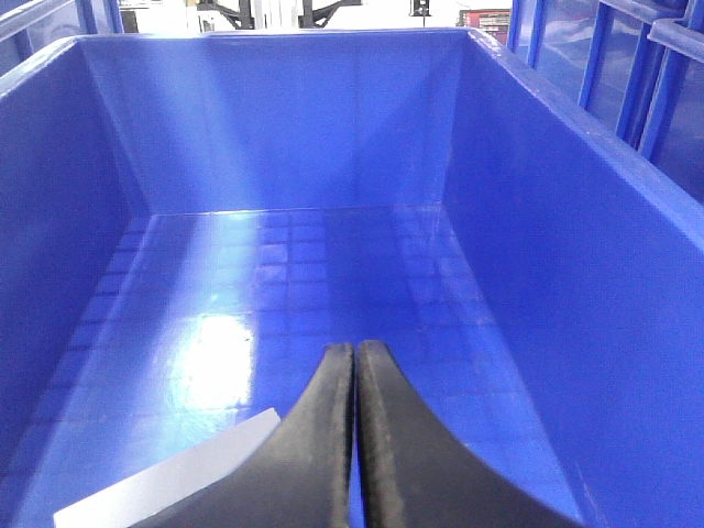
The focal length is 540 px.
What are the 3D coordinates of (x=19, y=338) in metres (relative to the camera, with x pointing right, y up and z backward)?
(-0.198, -0.055, -0.328)

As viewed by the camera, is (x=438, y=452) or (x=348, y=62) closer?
(x=438, y=452)

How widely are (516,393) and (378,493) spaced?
0.30 metres

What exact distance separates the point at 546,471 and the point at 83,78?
43.6 centimetres

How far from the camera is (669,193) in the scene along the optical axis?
218 millimetres

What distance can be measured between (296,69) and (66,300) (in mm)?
257

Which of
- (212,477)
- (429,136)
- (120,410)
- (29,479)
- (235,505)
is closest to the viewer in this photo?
(235,505)

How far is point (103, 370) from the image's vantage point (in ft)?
1.20

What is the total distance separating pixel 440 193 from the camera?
53.9 centimetres

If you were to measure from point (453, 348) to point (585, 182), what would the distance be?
15.8 centimetres

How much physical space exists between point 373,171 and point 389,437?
1.497 ft

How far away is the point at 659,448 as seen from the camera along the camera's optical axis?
215mm

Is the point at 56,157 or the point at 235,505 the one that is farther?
the point at 56,157

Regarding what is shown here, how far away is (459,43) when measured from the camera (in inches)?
18.37

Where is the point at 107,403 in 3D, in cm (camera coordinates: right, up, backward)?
(-15.2, -9.9, -34.3)

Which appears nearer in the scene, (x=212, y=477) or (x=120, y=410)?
(x=212, y=477)

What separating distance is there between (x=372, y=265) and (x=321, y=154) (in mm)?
123

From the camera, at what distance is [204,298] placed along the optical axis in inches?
16.95

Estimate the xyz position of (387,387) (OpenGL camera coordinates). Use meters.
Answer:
(0.006, -0.025, -0.095)

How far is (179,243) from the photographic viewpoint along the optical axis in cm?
49.6

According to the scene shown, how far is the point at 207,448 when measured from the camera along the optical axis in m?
0.22

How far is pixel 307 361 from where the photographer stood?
0.37 m

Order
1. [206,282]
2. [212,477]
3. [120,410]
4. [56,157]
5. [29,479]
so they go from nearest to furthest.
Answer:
[212,477]
[29,479]
[120,410]
[56,157]
[206,282]
